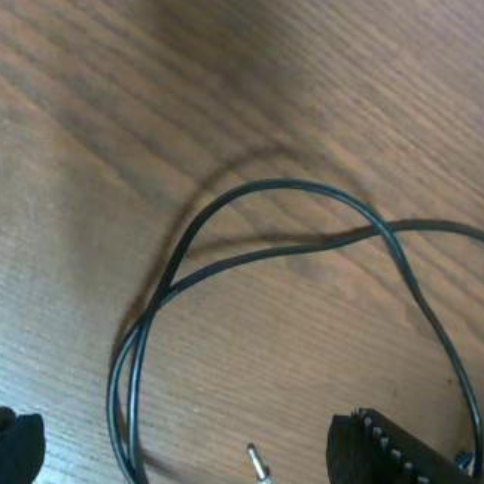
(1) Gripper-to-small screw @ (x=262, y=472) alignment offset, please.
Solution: Move 40 mm to the right and 133 mm down.
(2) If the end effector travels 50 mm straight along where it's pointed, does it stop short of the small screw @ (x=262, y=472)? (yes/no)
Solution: Yes
